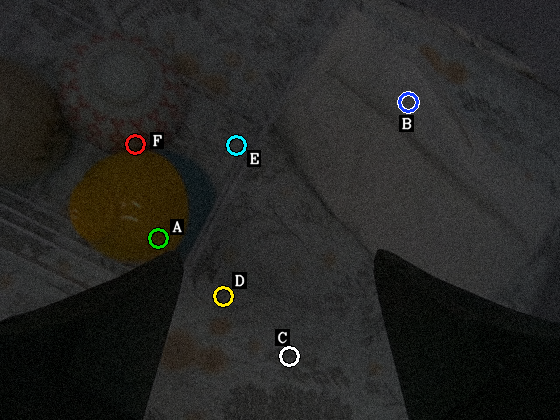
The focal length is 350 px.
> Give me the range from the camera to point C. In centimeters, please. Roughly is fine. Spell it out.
forty centimetres
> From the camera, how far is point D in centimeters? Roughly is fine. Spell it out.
thirty-nine centimetres
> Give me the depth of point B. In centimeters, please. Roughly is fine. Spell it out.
thirty-eight centimetres
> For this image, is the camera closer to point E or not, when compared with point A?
no
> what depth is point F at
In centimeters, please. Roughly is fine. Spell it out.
thirty-two centimetres
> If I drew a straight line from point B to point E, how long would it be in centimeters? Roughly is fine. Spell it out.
twenty centimetres
